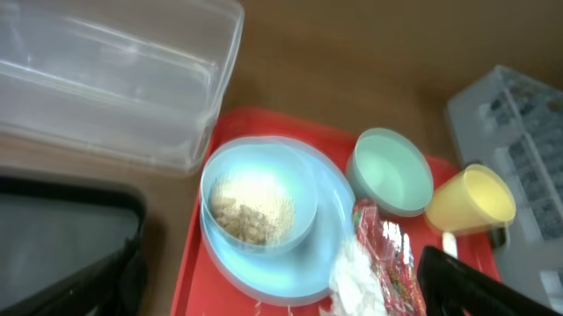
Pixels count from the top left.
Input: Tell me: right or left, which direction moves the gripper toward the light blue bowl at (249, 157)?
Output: Left.
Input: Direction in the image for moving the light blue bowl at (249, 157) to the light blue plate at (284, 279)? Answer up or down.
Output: Down.
